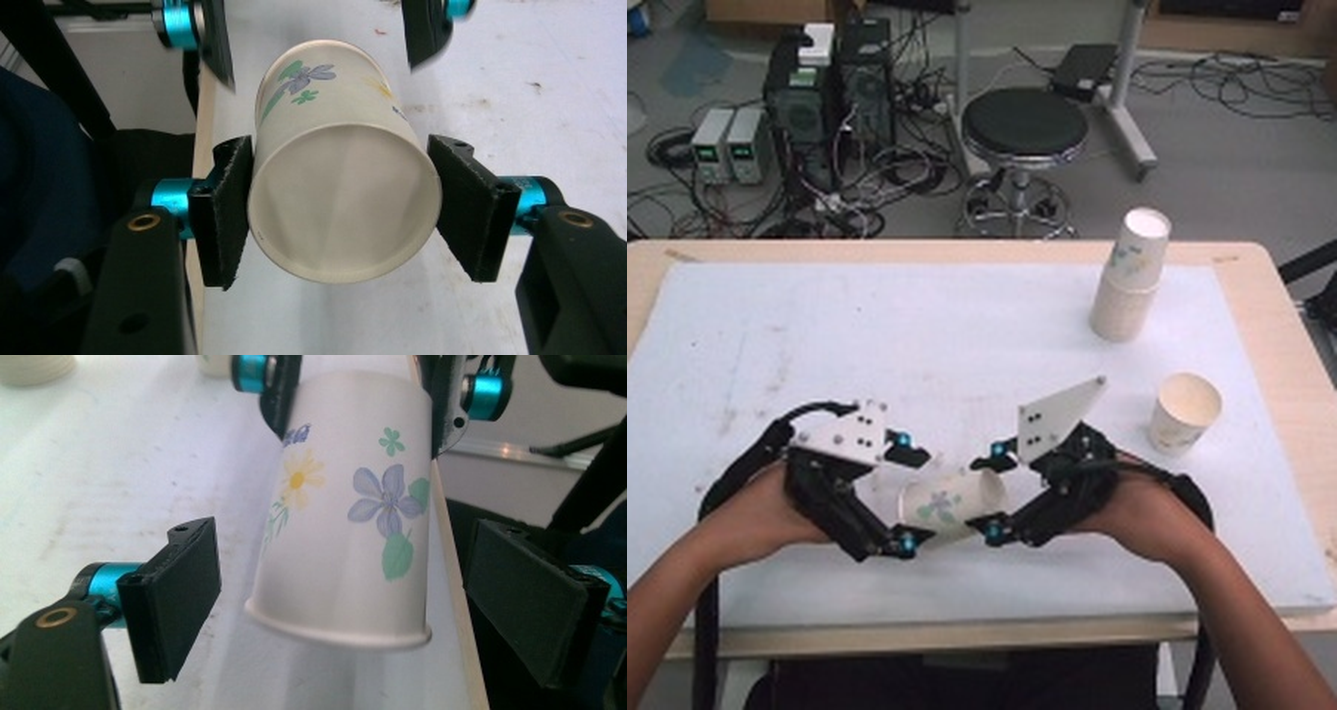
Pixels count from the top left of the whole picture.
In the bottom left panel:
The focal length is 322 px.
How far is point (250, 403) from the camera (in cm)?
30.7
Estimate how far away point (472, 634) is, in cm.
18.6
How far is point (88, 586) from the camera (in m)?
0.076
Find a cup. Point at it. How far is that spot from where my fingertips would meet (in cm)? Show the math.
Where the fingertips would meet: pixel (340, 553), depth ≈ 11.4 cm
Cup: pixel (348, 503), depth ≈ 9.3 cm
Forward = object depth - fingertip depth = 9.3 - 11.4 = -2.1 cm
Right of the fingertips ≈ 0.0 cm
Down from the fingertips ≈ -1.6 cm
Straight-line distance = sqrt(forward^2 + right^2 + down^2) = sqrt((-2.1)^2 + 0.0^2 + (-1.6)^2) = 2.6 cm
